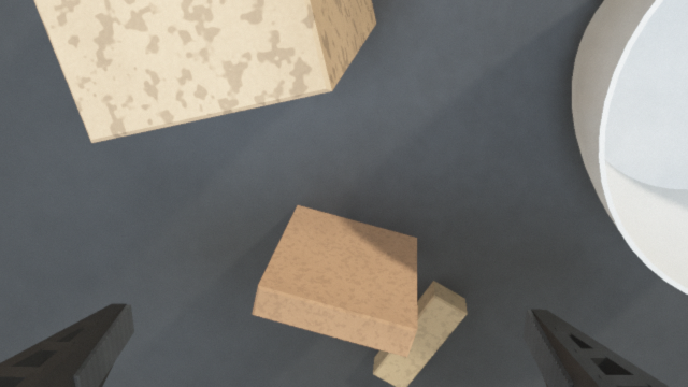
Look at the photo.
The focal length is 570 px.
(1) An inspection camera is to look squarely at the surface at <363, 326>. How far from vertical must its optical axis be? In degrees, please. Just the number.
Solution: 0
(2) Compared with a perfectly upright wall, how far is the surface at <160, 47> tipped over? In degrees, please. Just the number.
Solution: 90
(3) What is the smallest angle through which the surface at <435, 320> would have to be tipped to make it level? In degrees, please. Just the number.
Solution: 0
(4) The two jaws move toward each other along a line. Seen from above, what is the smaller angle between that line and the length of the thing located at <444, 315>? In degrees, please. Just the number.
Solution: 60
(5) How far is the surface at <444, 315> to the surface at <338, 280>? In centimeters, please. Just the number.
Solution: 6.9
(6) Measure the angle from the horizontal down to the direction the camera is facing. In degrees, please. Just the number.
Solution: 67
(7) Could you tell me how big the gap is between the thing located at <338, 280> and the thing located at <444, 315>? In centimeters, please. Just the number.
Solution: 1.5
